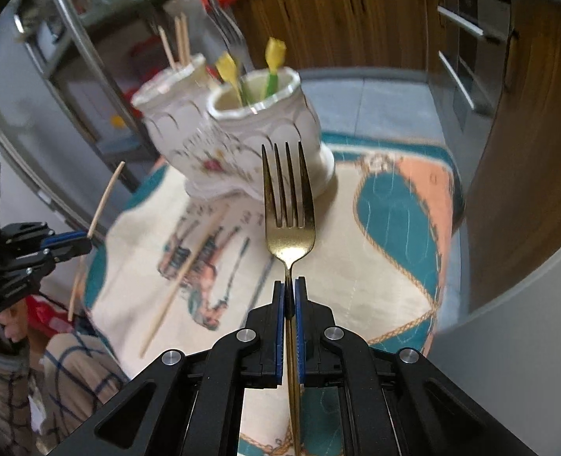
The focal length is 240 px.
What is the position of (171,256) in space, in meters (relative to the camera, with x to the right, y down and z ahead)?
(-0.126, 0.033, 0.260)

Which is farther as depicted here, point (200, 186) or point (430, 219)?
point (200, 186)

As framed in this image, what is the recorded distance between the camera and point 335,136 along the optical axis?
0.942 feet

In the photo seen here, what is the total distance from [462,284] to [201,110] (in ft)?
2.431

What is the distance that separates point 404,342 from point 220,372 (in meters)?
0.146

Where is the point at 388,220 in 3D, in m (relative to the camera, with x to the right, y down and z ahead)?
(0.099, -0.007, 0.208)

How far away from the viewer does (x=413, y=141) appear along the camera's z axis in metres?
0.265

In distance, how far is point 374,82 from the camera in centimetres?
128.5

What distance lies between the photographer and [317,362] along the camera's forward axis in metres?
0.069

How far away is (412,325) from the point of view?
0.153m

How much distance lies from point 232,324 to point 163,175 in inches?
10.84

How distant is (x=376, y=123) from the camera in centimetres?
105.9

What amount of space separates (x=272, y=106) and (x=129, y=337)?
27.3 cm

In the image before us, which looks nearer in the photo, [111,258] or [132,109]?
[111,258]

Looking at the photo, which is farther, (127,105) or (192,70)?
(127,105)

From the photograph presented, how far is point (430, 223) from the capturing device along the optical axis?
0.192 metres

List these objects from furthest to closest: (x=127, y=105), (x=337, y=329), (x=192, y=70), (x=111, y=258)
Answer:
(x=127, y=105)
(x=111, y=258)
(x=192, y=70)
(x=337, y=329)

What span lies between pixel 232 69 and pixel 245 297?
0.207 m

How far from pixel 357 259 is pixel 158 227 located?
0.250 meters

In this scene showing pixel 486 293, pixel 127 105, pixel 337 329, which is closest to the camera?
pixel 337 329

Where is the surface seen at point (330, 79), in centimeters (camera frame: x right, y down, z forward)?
(33.5, -102.4, 142.2)

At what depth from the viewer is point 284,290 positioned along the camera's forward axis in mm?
112

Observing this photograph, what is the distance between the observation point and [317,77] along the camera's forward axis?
4.712ft
